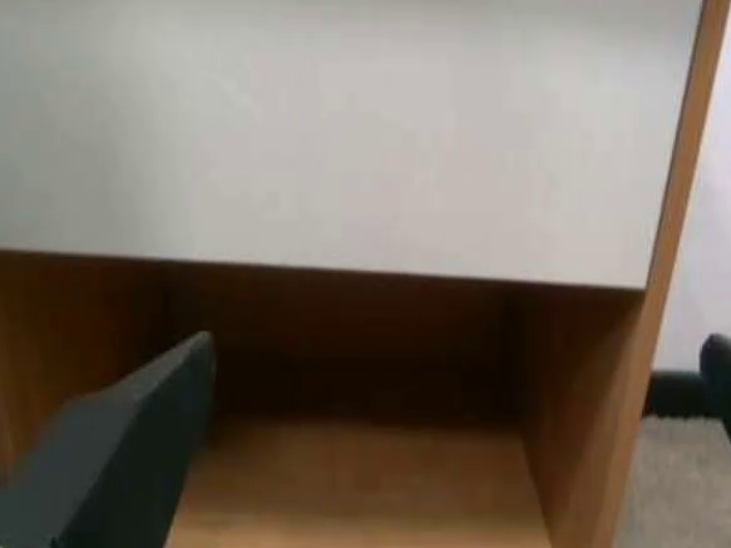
Depth of point x=460, y=410 from the viewer? Answer in inches. Reply in plain English. About 25.4 inches.
How far is point x=97, y=223 from where the picture was taken? Answer in inches. Reply in plain English. Around 12.9 inches.
From this vantage point, how far off is point x=626, y=547? Answer in inches. Reply in plain English. It's roughly 24.7 inches from the lens.
Which is closest to the camera between point x=709, y=287 and point x=133, y=319? Reply in plain English. Pretty sure it's point x=133, y=319.
What is the direct line distance between point x=97, y=223 and point x=235, y=220? Answer in inches. Reply in plain English. About 2.8 inches, straight-line.
